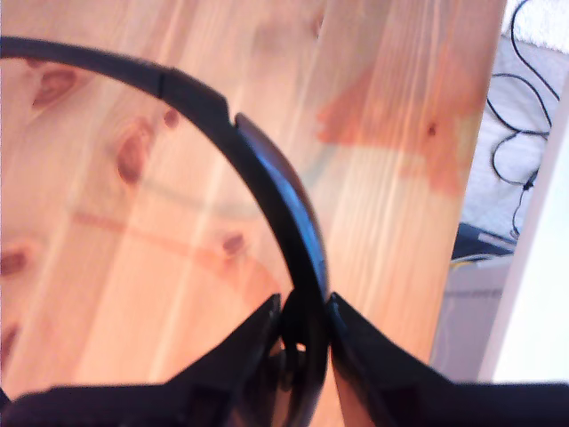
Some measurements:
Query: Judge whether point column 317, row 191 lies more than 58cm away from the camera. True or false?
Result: False.
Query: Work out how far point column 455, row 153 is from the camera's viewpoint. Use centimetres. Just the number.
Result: 29.3
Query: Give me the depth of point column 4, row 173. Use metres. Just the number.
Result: 0.285
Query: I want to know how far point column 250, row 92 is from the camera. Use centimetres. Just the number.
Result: 29.7
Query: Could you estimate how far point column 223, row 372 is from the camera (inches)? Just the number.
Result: 3.3
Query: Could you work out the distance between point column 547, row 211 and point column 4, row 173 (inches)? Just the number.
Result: 15.1
